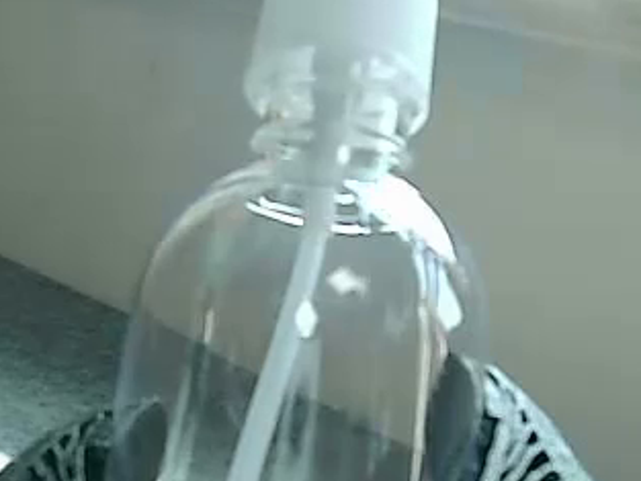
Query: Could you tell me how far apart the bottle at x=304, y=328 and the surface at x=224, y=320 really are?
Result: 1.1 centimeters.
Query: Could you tell me how far apart the surface at x=500, y=78 and the surface at x=433, y=357 really are?
Options: 37.9 centimeters | 25.3 centimeters
Result: 37.9 centimeters
Query: Could you tell me how far apart the surface at x=306, y=263 and the surface at x=592, y=316 really are?
Options: 26.1 centimeters | 38.1 centimeters
Result: 38.1 centimeters
Query: Could you tell me how far apart the surface at x=101, y=185 and the surface at x=377, y=209 really are?
Options: 53.9 centimeters | 28.4 centimeters
Result: 53.9 centimeters
